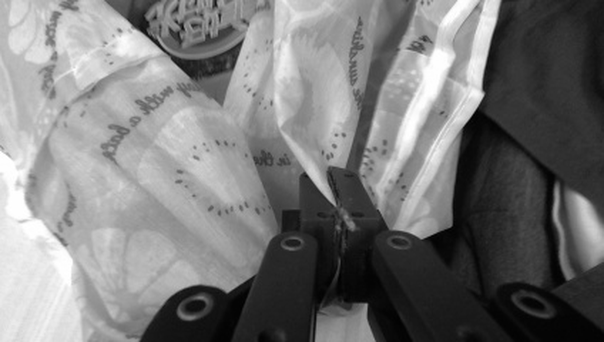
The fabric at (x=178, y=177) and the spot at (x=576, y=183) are 19.4 cm apart.
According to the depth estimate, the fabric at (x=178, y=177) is 9.1 cm from the camera.
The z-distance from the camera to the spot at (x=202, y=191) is 9.1 cm.
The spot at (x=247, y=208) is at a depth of 9.4 cm.
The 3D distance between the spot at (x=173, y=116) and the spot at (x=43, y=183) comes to 5.2 cm.
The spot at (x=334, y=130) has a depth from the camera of 11.4 cm.
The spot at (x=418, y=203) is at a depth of 11.8 cm.
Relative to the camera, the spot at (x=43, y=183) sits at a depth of 10.2 cm.
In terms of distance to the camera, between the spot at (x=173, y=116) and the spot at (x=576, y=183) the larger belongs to the spot at (x=576, y=183).
